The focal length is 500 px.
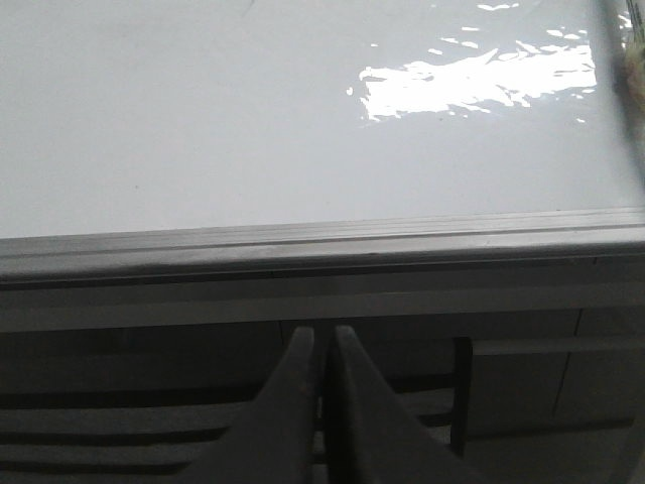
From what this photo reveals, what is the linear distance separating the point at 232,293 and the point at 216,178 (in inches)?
2.37

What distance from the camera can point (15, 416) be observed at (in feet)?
1.22

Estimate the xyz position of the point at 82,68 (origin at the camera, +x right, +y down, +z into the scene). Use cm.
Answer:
(-13.2, -8.4, 27.4)

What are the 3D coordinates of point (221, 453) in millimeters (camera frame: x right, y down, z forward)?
(-13, 31, 66)

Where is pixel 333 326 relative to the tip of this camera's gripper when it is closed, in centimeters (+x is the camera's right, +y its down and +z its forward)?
(0.6, 2.8, 17.6)

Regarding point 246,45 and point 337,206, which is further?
point 246,45

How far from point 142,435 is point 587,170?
13.99 inches

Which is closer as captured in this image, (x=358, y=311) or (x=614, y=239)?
(x=614, y=239)

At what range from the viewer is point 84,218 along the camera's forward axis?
0.838 feet

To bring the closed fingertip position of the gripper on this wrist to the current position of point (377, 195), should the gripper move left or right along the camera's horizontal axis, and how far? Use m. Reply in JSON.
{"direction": "right", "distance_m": 0.028}

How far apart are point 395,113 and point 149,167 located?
0.13m

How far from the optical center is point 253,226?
25.0cm

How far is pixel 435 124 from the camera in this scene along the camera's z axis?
25.6 centimetres

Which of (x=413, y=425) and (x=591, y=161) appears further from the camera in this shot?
(x=591, y=161)

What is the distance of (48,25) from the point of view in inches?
11.05

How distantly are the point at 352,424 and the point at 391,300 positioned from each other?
196 mm

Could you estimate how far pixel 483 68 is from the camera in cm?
26.0

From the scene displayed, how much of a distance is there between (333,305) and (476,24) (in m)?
0.17

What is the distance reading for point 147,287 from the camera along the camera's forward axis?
0.830ft

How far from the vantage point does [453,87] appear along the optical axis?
0.850 ft

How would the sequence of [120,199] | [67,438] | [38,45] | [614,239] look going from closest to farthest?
[614,239], [120,199], [38,45], [67,438]

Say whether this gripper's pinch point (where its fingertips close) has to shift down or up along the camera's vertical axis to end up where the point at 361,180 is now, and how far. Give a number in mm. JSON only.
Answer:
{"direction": "up", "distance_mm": 54}

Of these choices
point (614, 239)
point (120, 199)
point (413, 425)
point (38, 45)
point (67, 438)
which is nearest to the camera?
point (413, 425)

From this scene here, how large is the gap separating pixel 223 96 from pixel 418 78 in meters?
0.10

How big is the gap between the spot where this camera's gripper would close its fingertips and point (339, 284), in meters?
0.14

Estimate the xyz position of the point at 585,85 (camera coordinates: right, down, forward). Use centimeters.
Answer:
(13.3, -6.9, 25.4)

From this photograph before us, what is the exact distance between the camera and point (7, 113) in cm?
27.1
